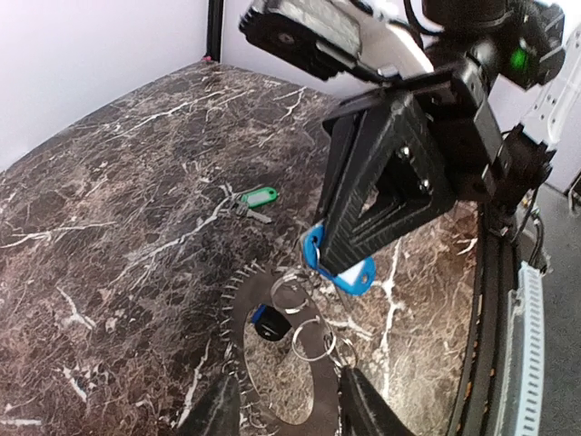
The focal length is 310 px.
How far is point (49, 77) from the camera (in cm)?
41.1
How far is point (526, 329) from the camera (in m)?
0.295
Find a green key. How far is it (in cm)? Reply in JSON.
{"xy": [263, 195], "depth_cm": 39.5}
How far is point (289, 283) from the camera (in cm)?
31.6
